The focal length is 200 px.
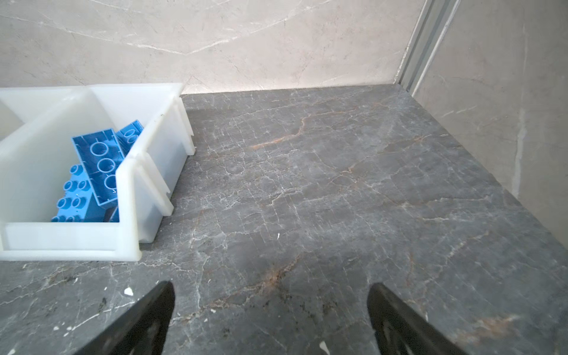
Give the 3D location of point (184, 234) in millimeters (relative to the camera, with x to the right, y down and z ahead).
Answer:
(-87, 53, 197)

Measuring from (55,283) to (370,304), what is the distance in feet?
0.817

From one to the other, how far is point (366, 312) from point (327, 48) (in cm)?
40.4

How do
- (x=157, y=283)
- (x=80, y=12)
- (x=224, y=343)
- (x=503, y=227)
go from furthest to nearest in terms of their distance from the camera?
(x=80, y=12), (x=503, y=227), (x=157, y=283), (x=224, y=343)

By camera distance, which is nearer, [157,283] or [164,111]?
[157,283]

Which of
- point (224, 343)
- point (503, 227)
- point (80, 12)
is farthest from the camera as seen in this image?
point (80, 12)

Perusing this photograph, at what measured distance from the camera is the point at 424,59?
1.238ft

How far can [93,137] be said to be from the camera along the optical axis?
7.61 inches

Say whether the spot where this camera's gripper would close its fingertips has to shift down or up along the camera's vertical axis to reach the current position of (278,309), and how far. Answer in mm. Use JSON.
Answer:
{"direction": "down", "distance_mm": 46}

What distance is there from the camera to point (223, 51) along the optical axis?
38.1cm

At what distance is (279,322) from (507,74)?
1.330 feet

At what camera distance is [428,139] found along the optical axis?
11.09 inches

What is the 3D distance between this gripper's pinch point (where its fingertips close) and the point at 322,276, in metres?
0.092

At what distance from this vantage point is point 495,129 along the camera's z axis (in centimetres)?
28.3

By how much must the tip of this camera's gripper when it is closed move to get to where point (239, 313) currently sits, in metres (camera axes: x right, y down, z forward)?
(-0.024, 0.049, 0.060)

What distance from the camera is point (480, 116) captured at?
11.85 inches

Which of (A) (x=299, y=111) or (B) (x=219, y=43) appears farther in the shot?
(B) (x=219, y=43)

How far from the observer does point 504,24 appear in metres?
0.265

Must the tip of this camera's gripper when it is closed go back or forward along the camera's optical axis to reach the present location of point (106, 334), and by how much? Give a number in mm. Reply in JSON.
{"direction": "back", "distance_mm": 30}

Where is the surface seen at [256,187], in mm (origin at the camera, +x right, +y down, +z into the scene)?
(-18, 11, 234)

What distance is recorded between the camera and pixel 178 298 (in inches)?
6.38

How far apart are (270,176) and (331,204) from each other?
0.077 metres

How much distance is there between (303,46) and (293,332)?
1.365ft

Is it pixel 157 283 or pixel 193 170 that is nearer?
pixel 157 283

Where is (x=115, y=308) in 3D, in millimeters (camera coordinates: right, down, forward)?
(-125, 98, 159)

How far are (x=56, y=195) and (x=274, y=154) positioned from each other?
0.231 m

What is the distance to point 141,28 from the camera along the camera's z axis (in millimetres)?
353
